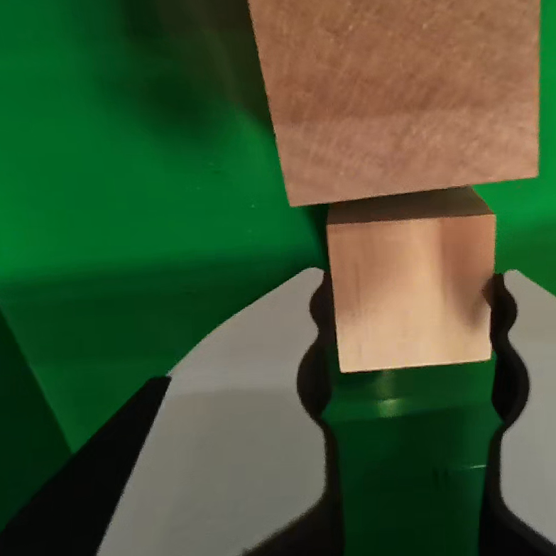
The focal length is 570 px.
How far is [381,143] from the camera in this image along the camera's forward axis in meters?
0.11

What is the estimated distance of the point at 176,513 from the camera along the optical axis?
0.07 meters

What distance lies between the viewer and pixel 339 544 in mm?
75

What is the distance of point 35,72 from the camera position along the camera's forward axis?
164 mm

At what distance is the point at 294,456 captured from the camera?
8.0cm

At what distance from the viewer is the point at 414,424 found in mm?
204
